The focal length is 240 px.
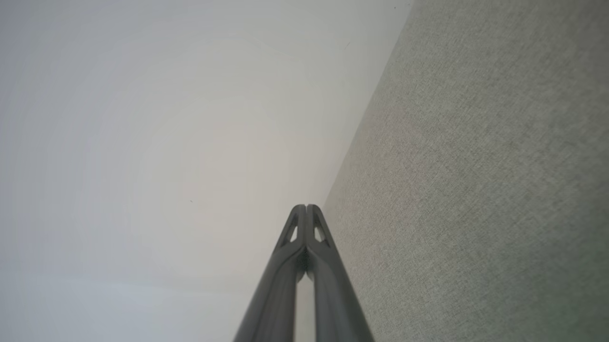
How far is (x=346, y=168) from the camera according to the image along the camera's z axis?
36.6 centimetres

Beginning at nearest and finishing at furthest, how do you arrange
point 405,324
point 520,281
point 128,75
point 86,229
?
point 520,281 → point 405,324 → point 128,75 → point 86,229

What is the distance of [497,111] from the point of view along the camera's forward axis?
0.14 meters

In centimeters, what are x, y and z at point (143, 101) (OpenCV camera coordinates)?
(-34.3, -14.5, 49.5)

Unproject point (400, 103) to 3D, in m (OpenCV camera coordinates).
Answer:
(0.100, -0.068, 0.242)

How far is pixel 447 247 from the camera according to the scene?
15.1cm

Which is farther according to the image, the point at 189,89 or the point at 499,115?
the point at 189,89

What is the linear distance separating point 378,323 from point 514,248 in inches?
5.68

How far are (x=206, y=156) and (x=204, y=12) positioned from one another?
0.963 feet

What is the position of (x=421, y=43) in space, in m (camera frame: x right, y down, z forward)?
(0.117, -0.126, 0.231)

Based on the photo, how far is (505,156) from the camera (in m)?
0.12

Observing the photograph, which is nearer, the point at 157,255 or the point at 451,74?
the point at 451,74

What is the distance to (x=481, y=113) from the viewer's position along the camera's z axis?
0.476 feet

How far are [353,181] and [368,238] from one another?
0.304 feet

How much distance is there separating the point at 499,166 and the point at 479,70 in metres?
0.07

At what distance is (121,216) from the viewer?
2.019ft

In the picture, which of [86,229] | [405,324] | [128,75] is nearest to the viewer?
[405,324]

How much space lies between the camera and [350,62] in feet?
1.64

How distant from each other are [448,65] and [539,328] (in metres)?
0.17

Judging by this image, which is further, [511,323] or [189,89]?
[189,89]

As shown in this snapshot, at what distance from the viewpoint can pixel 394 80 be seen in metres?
0.28

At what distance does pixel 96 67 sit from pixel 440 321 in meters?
0.66

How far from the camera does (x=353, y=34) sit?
0.47 metres
